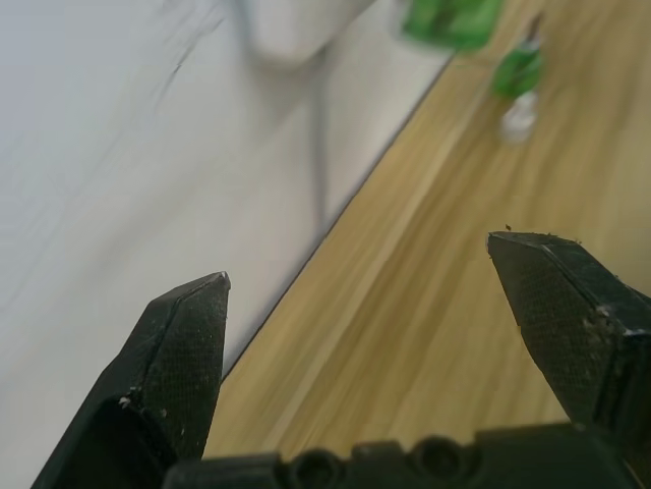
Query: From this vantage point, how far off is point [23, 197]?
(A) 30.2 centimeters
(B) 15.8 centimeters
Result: B
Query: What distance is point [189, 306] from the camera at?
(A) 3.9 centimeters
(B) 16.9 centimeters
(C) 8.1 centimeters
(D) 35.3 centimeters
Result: C
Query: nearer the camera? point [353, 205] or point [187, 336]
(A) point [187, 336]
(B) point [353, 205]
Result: A
